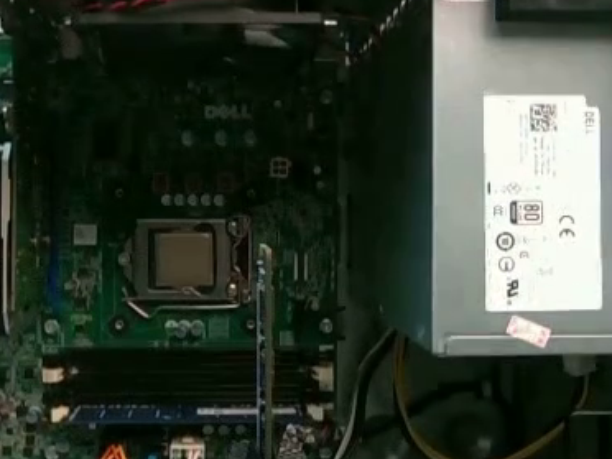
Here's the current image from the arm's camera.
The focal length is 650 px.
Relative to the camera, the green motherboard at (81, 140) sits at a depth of 35.9cm.
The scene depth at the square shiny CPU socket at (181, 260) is 36.4cm.
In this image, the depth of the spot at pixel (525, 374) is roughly 39.4cm.
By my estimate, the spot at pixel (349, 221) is 38.4cm from the camera.
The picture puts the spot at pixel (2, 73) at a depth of 35.2cm.
